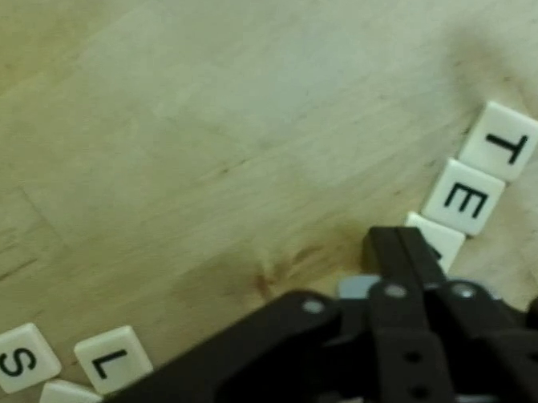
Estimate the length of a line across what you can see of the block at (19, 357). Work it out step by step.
Physical size ≈ 1.9 cm
Edge pixels: (8, 331), (31, 385)
Size in pixels = sqrt((31 - 8)^2 + (385 - 331)^2) = 59 px
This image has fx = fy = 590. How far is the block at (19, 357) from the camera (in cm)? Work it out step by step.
Depth = focal length * physical size / size in pixels = 590 * 1.9 / 59 = 19.0 cm
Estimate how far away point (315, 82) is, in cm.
16.0
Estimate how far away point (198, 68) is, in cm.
15.8
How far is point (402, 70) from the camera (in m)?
0.16
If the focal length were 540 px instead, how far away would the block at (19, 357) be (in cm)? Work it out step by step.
Depth = focal length * physical size / size in pixels = 540 * 1.9 / 59 = 17.4 cm
